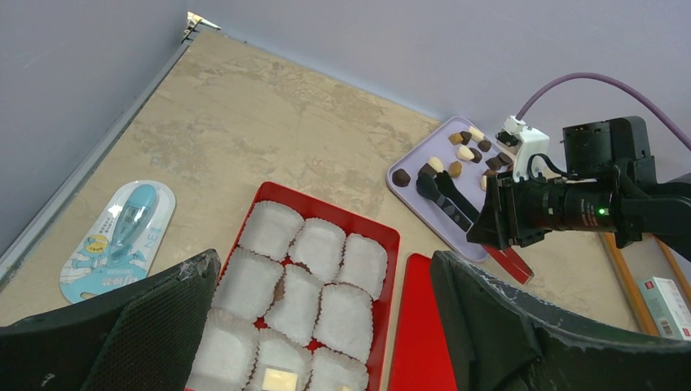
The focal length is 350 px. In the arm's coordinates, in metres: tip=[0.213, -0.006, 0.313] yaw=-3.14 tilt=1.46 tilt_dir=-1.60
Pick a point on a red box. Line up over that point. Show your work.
Red box: at (391, 237)
Spot straight below the gripper: (254, 370)
Offset right in the image ≈ 0.156 m
Offset up in the image ≈ 0.175 m
Image right, in the arm's axes = (cos(yaw), sin(yaw)) = (cos(-3.14), sin(-3.14)) = (-1.000, -0.002)
Image up, in the arm's axes = (-sin(yaw), cos(yaw)) = (0.002, -1.000)
Move = offset right × image right + offset up × image up = 0.156 × (-1.000, -0.002) + 0.175 × (0.002, -1.000) = (-0.156, -0.175) m
Target = tip + move = (0.213, -0.006) + (-0.156, -0.175) = (0.057, -0.181) m
Length of the move = √((-0.156)² + (-0.175)²) = 0.234 m
Lined up already (within 0.02 m)? 0.234 ≥ 0.02, so no
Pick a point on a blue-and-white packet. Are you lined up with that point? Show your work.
Blue-and-white packet: at (119, 237)
Spot straight below the gripper: (254, 370)
Offset right in the image ≈ -0.171 m
Offset up in the image ≈ 0.127 m
Image right, in the arm's axes = (cos(yaw), sin(yaw)) = (cos(-3.14), sin(-3.14)) = (-1.000, -0.002)
Image up, in the arm's axes = (-sin(yaw), cos(yaw)) = (0.002, -1.000)
Move = offset right × image right + offset up × image up = -0.171 × (-1.000, -0.002) + 0.127 × (0.002, -1.000) = (0.171, -0.127) m
Target = tip + move = (0.213, -0.006) + (0.171, -0.127) = (0.384, -0.133) m
Length of the move = √(0.171² + (-0.127)²) = 0.213 m
Lined up (within 0.02 m)? 0.213 ≥ 0.02, so no
